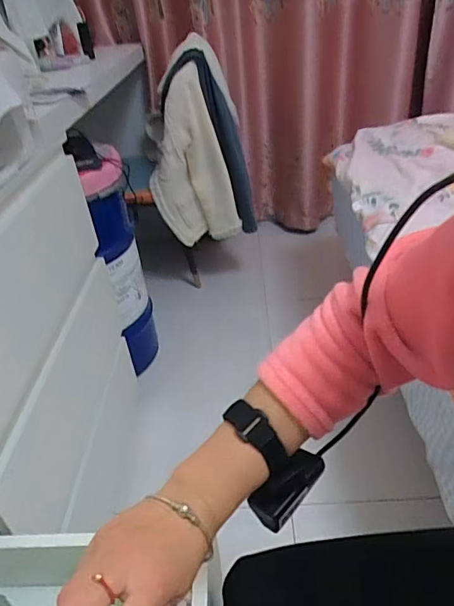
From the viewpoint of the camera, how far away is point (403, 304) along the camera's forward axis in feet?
1.089

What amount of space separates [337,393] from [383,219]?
735mm

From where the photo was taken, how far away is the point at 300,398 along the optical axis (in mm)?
370

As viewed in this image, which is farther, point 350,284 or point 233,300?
point 233,300

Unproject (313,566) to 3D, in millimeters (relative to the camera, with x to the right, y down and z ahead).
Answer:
(91, 277, 480)

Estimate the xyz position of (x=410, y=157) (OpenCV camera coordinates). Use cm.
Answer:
(51.1, -40.7, 127.5)

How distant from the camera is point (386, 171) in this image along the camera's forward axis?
47.99 inches

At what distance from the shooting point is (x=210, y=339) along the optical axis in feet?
5.748

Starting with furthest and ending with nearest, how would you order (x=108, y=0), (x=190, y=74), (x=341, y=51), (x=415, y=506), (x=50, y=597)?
(x=341, y=51), (x=108, y=0), (x=190, y=74), (x=415, y=506), (x=50, y=597)

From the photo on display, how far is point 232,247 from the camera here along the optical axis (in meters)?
1.841

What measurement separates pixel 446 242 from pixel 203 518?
264mm

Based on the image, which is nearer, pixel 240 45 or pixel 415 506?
pixel 415 506

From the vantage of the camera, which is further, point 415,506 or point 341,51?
point 341,51

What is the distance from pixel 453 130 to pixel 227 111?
758 mm

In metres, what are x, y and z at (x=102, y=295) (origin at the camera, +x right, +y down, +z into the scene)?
(-0.314, -0.020, 1.154)

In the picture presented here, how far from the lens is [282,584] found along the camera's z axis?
1.570 ft

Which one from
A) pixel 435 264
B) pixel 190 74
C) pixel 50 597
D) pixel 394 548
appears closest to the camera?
pixel 435 264

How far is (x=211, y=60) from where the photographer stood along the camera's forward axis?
4.327ft

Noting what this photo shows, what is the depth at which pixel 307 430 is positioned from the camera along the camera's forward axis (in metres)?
0.374

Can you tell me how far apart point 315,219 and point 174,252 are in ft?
2.637

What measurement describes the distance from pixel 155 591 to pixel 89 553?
5.4cm

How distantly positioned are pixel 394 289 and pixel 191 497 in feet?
0.718

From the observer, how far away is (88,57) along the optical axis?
1.273 m
